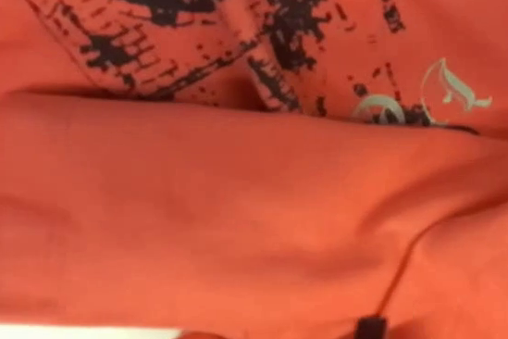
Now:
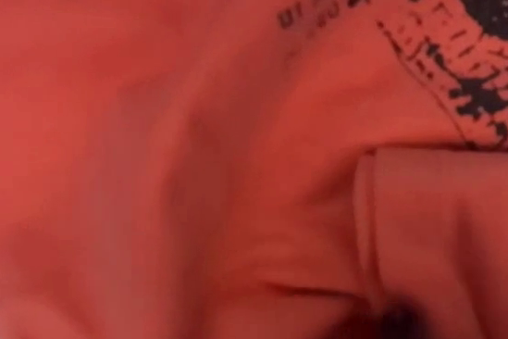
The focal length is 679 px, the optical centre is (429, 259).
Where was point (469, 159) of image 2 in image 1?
[93, 106]
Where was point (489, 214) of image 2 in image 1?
[113, 150]
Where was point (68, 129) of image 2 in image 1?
out of view
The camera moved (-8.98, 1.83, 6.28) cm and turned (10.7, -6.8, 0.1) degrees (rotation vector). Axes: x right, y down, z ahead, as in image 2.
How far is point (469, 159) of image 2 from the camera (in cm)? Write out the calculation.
In image 1: (93, 106)
Lens distortion: small
With the camera's turn undone = (93, 106) rotated by (-10.7, 6.8, -0.1) degrees = (195, 240)
Parallax in x = 195 - 469 = -274 px
Pixels from centre = 195 - 429 = -234 px
Depth = (focal length * move right - pixels from centre * move ahead) / parallax = (679 * (-8.98) - (-234) * 6.28) / (-274) = (-6097.42 - (-1469.52)) / (-274) = -4627.9 / (-274) = 16.9 cm
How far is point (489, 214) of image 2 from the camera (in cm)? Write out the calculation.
In image 1: (113, 150)
Lens distortion: small
With the camera's turn undone = (113, 150) rotated by (-10.7, 6.8, -0.1) degrees = (209, 280)
Parallax in x = 209 - 489 = -280 px
Pixels from centre = 209 - 429 = -220 px
Depth = (focal length * move right - pixels from centre * move ahead) / parallax = (679 * (-8.98) - (-220) * 6.28) / (-280) = (-6097.42 - (-1381.6)) / (-280) = -4715.82 / (-280) = 16.8 cm
